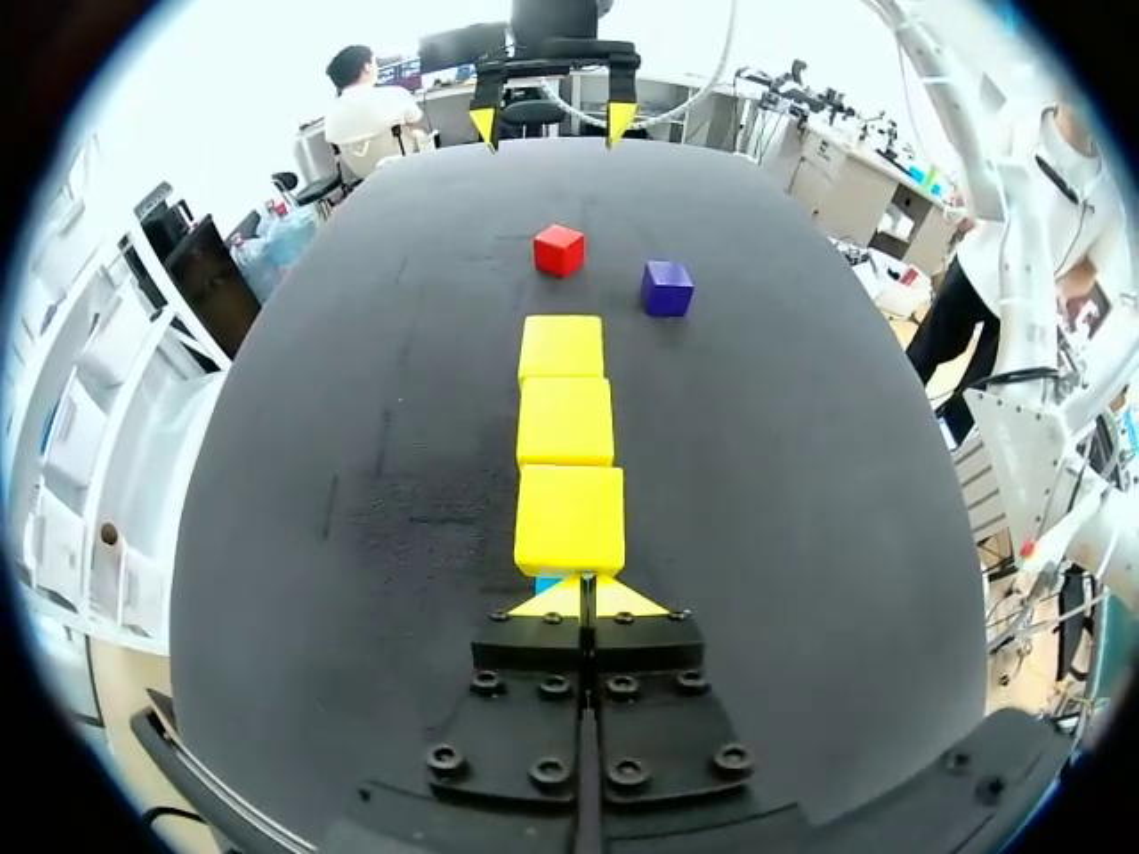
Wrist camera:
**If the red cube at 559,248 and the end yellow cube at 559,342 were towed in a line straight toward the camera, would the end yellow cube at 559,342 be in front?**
Yes.

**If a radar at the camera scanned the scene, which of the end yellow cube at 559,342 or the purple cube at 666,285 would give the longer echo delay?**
The purple cube.

